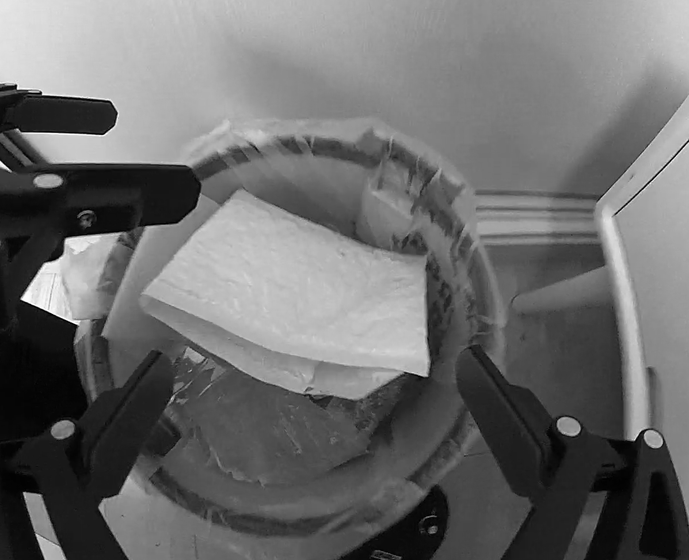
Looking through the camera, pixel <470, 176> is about 45.7cm away.
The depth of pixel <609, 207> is 24.5cm.
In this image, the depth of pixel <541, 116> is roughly 33.2cm.
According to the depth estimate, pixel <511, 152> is 40.3cm from the camera.
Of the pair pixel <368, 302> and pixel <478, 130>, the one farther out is pixel <478, 130>.
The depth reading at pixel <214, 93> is 30.0cm.
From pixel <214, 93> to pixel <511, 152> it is 36.6cm.
